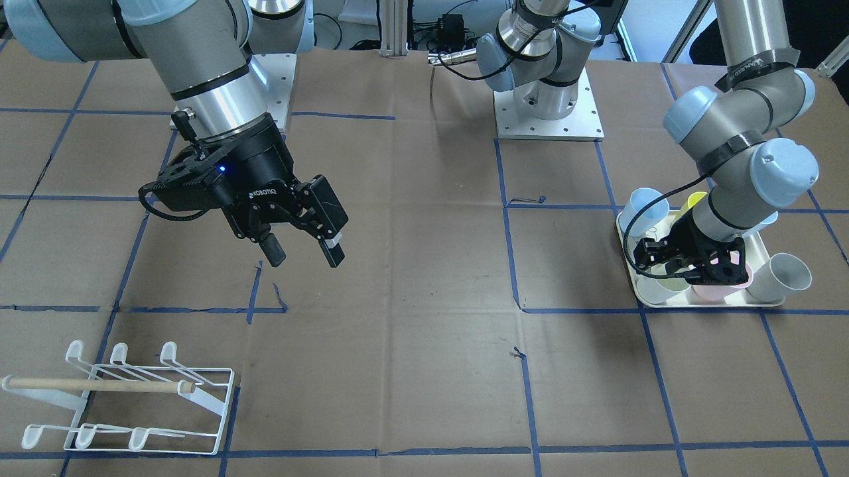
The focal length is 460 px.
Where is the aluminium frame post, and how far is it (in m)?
(394, 12), 1.088 m
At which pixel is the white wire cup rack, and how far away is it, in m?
(117, 409), 0.743 m
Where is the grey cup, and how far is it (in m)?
(781, 275), 0.883 m
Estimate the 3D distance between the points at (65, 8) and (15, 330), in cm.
63.0
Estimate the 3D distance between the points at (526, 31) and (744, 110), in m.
0.389
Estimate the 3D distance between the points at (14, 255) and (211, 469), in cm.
57.4
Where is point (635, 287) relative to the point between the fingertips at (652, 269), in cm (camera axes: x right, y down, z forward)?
-1.5, 3.7, 3.7
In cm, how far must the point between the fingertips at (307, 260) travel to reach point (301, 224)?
7.5
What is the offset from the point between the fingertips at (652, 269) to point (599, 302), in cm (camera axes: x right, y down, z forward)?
-8.6, 6.4, 3.1
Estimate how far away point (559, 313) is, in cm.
86.9
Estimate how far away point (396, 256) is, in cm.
91.1
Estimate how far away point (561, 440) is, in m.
0.757
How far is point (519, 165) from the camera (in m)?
1.039
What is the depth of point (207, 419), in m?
0.745
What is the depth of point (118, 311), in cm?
82.9
